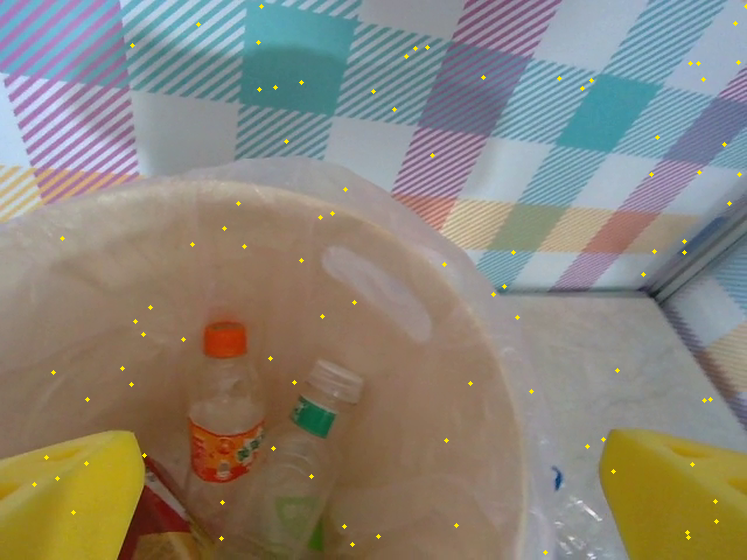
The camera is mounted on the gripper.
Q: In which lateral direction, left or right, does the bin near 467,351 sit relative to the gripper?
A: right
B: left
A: A
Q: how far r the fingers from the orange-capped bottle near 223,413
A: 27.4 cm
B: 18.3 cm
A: A
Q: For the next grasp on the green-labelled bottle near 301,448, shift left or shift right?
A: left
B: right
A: A
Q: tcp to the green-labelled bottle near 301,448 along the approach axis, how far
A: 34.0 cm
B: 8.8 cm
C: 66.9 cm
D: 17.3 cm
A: D
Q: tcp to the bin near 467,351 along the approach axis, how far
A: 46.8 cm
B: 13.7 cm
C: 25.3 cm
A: B
